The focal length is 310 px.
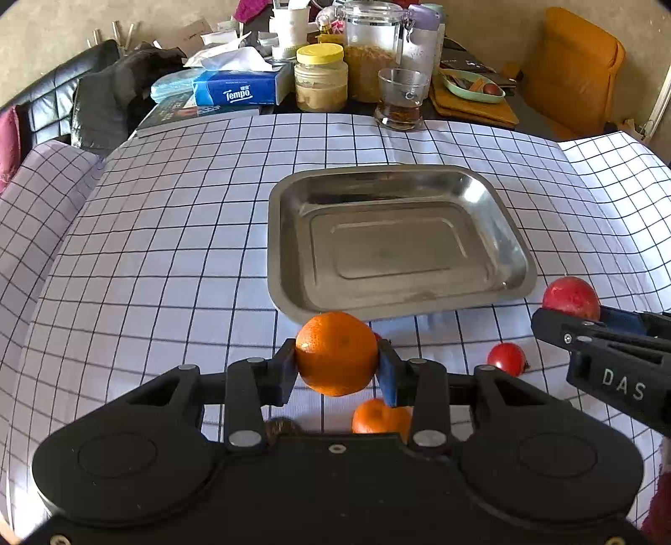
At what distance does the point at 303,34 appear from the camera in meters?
0.454

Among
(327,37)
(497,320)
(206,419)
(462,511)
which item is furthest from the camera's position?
(327,37)

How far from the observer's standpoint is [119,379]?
230mm

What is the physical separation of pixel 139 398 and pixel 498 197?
37.1 cm

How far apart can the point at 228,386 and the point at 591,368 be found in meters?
0.143

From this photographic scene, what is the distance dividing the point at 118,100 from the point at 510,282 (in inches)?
35.16

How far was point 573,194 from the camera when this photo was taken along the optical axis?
393mm

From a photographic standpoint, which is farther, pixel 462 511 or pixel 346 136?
pixel 346 136

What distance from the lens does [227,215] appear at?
0.344 meters

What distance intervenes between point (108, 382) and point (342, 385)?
0.819 ft

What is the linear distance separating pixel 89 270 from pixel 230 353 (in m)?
0.234

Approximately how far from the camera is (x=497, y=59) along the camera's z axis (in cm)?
116.2

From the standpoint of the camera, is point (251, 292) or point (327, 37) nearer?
point (251, 292)

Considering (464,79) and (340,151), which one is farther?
(464,79)

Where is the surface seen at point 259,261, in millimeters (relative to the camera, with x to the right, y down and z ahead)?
(-80, -13, 307)

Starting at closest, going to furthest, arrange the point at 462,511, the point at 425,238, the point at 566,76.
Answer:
the point at 462,511
the point at 425,238
the point at 566,76

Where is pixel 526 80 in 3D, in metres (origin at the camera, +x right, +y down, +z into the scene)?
(0.923, -0.957, 1.122)

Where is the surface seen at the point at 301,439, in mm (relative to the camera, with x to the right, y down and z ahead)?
(-8, 36, 60)

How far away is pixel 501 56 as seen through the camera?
1.159m

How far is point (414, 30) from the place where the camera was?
41.6cm

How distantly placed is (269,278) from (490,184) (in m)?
0.276

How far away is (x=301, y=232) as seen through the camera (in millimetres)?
325

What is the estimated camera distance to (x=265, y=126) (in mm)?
451
